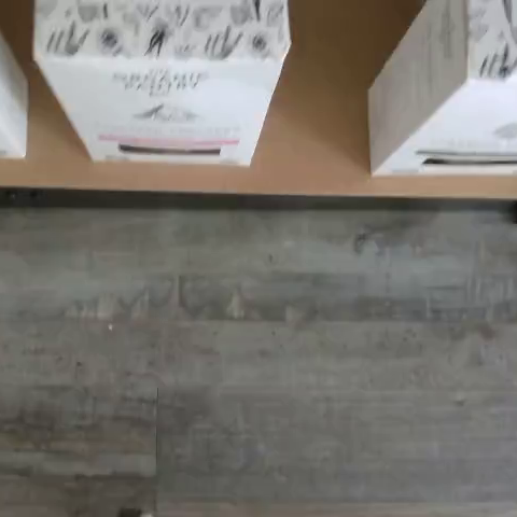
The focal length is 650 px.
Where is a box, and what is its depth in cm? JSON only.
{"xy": [167, 80], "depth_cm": 33.1}
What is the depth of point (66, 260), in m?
0.55
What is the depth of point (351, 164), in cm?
49.1
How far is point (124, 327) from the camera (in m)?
0.54
